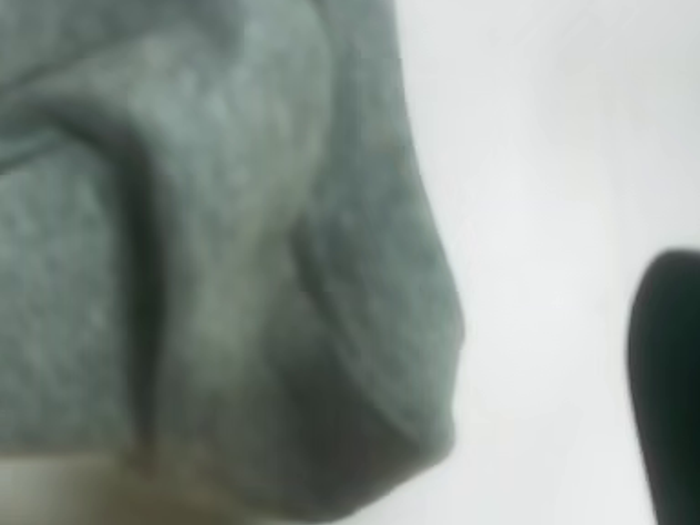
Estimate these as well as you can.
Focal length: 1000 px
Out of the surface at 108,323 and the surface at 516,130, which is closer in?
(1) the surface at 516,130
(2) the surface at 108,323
(2)
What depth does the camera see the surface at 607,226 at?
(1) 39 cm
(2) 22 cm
(2)
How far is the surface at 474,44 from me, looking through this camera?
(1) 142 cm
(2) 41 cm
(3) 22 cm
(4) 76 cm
(3)
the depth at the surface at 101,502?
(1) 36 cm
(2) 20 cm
(2)
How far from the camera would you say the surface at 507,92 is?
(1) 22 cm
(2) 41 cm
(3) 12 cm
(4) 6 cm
(1)
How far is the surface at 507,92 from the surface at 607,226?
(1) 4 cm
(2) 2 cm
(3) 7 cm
(1)
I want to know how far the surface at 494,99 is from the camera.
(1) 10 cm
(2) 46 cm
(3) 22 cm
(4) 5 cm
(3)
